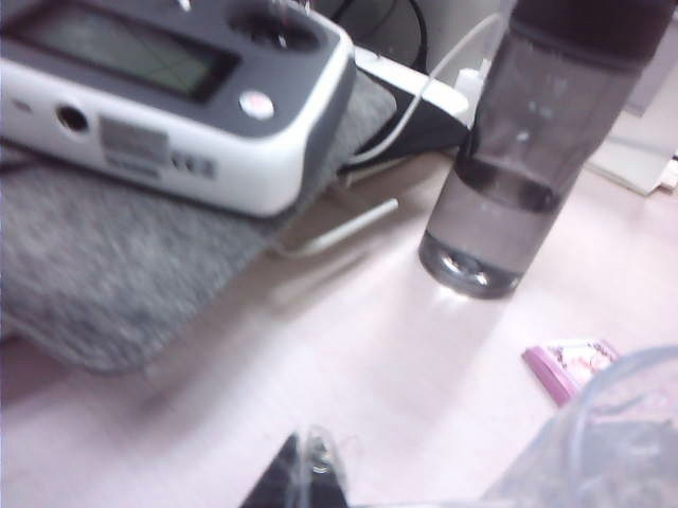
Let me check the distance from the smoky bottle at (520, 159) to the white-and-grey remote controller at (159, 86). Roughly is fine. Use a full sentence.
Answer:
Measured point to point, the smoky bottle at (520, 159) and the white-and-grey remote controller at (159, 86) are 180 mm apart.
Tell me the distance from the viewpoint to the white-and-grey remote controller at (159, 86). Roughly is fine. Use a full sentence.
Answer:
The white-and-grey remote controller at (159, 86) sits 187 mm from the camera.
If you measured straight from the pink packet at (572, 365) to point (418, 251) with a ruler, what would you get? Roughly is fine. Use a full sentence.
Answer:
The pink packet at (572, 365) and point (418, 251) are 118 mm apart.
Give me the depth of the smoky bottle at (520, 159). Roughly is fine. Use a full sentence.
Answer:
The camera sees the smoky bottle at (520, 159) at a depth of 257 mm.
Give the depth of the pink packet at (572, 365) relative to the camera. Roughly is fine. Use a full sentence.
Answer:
The range from the camera to the pink packet at (572, 365) is 264 mm.
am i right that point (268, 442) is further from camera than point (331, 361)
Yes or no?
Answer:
No
